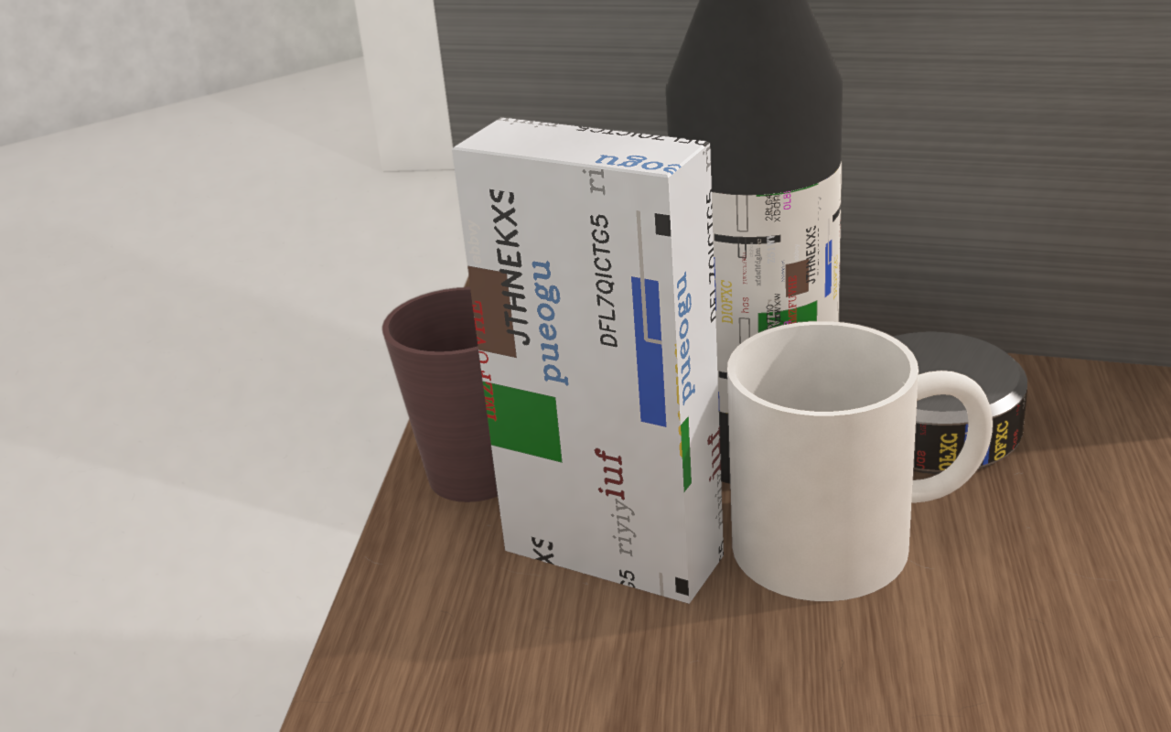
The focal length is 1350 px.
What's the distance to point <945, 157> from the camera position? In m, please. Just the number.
0.689
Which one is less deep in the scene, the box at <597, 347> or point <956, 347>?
box at <597, 347>
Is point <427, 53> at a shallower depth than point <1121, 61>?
no
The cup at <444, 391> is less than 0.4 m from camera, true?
no
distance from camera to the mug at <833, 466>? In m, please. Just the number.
0.533
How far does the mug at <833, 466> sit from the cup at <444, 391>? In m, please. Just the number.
0.182
